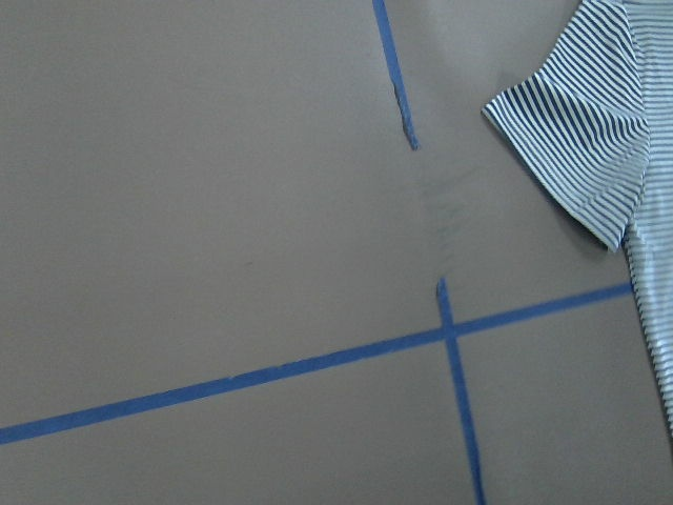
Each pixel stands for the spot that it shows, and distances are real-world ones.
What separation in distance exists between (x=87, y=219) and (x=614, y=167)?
17.06 inches

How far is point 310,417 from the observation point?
1.154 ft

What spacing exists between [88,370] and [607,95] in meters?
0.482

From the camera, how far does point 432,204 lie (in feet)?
1.291

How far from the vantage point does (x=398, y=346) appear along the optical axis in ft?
1.222

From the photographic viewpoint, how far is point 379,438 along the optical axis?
0.361 meters

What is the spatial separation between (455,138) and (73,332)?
0.322 m

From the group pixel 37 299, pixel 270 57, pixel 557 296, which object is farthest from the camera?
pixel 557 296

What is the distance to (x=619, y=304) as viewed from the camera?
420mm

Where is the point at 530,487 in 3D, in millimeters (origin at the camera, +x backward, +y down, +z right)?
(-381, 182, 151)

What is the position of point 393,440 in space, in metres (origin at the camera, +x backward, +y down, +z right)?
(-0.363, 0.137, 0.042)

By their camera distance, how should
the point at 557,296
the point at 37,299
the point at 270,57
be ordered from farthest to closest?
1. the point at 557,296
2. the point at 270,57
3. the point at 37,299

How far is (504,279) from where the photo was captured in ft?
1.310

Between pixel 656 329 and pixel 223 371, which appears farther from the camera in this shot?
pixel 656 329

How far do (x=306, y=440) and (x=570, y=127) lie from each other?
13.55 inches

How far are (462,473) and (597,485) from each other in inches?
4.73

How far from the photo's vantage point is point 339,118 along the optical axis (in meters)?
0.385

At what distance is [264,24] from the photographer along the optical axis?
1.251ft

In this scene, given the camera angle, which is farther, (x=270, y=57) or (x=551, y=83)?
(x=551, y=83)

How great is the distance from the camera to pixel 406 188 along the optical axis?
0.390 meters

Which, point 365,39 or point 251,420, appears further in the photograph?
point 365,39

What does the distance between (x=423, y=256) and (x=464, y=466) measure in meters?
0.163

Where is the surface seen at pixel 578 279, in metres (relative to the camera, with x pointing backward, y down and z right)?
(-0.415, 0.020, 0.205)
